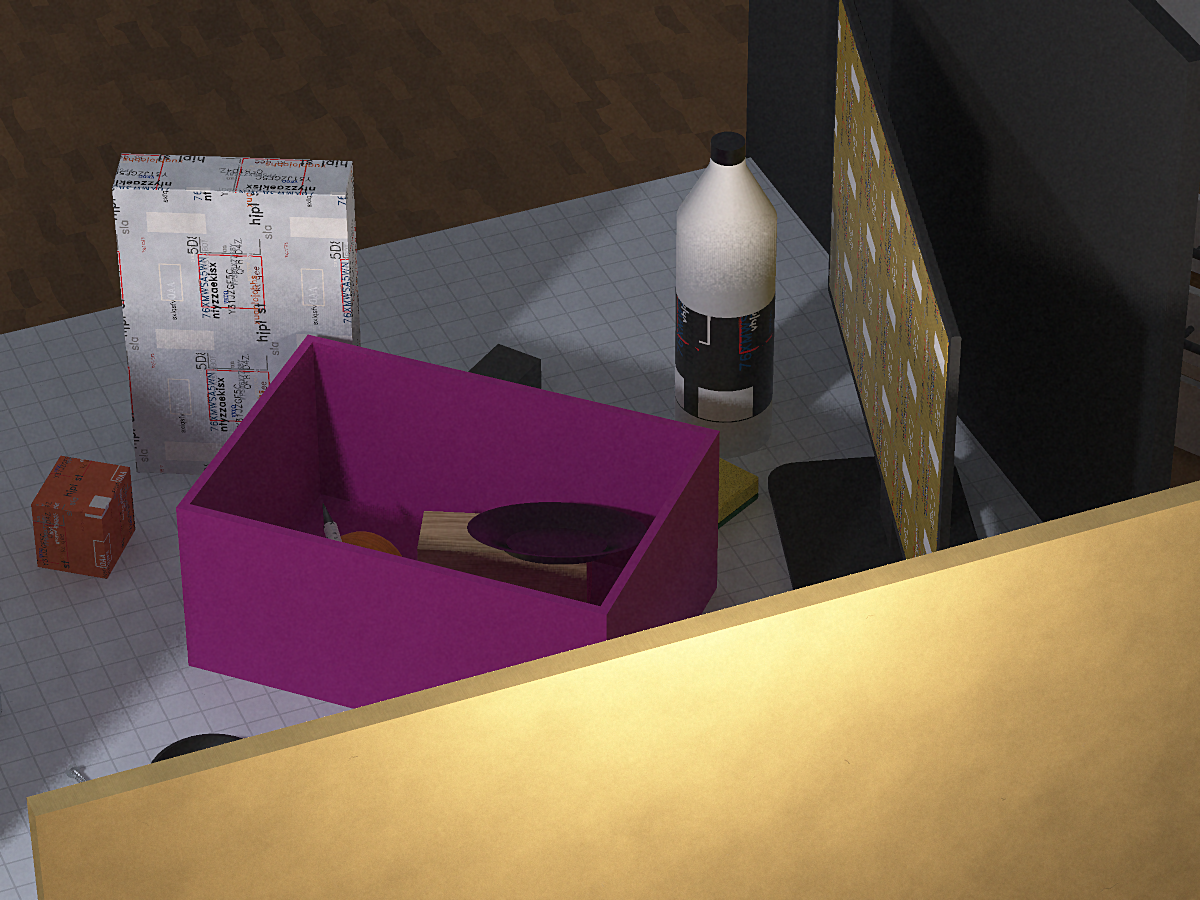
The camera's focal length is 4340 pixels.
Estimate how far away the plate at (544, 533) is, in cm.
365.0
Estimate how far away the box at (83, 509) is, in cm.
372.5
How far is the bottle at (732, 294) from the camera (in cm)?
380.9
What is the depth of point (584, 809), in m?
3.022
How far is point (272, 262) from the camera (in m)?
3.733
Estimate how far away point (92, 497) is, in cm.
374.0
